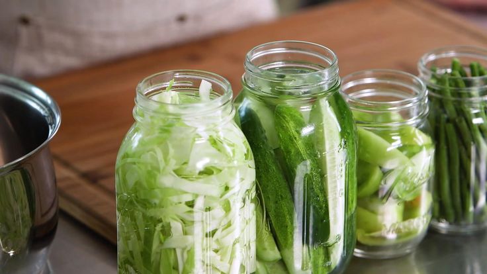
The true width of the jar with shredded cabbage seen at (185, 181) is 0.101 m.
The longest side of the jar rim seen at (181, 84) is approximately 0.071 m.
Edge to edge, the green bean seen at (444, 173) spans 0.007 m.
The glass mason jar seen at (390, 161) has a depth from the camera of 0.913 m.
